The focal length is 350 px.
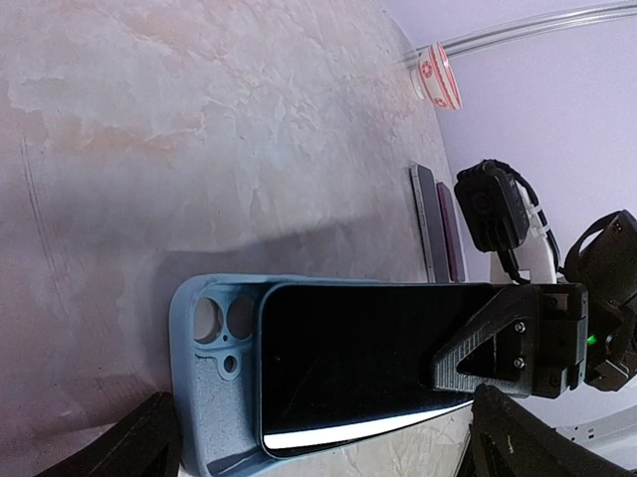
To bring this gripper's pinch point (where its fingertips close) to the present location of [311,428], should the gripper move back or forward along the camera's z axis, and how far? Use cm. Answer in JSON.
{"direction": "forward", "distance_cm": 3.1}

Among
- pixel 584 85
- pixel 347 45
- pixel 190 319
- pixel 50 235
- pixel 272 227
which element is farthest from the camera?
pixel 584 85

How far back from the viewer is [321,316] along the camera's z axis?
0.13 meters

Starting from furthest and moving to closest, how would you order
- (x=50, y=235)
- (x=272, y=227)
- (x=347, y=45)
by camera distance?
(x=347, y=45), (x=272, y=227), (x=50, y=235)

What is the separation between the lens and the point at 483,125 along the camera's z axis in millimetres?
646

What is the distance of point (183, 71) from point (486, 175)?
0.17 meters

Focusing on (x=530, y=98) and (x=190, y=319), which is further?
(x=530, y=98)

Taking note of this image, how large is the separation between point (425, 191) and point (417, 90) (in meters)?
0.21

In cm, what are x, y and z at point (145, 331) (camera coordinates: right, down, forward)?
(-5.4, 2.8, 9.7)

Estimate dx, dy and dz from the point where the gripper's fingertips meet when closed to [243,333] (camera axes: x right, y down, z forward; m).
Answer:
(-0.030, -0.015, 0.035)

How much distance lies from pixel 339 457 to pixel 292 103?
0.20 m

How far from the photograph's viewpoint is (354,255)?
22.4 cm

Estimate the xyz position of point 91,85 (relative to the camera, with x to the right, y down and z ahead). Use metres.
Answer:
(-0.074, -0.049, 0.089)

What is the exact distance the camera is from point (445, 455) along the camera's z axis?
35.2cm

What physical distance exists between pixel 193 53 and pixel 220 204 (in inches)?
2.69

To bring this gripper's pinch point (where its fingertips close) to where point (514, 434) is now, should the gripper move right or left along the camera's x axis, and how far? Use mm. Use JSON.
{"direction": "right", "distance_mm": 46}

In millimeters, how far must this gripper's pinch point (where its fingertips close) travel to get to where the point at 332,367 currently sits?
38

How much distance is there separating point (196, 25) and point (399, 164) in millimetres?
253

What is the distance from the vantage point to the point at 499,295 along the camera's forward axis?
17.7cm

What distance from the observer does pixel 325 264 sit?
0.633 ft

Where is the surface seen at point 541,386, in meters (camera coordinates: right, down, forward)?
(0.129, 0.086, 0.164)

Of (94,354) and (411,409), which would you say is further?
(411,409)

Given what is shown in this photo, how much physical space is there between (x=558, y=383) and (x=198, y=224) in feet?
0.67

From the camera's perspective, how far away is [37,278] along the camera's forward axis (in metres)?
0.07

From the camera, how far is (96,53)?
0.09 metres

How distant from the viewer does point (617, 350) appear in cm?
18.6

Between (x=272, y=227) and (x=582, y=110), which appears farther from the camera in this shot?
(x=582, y=110)
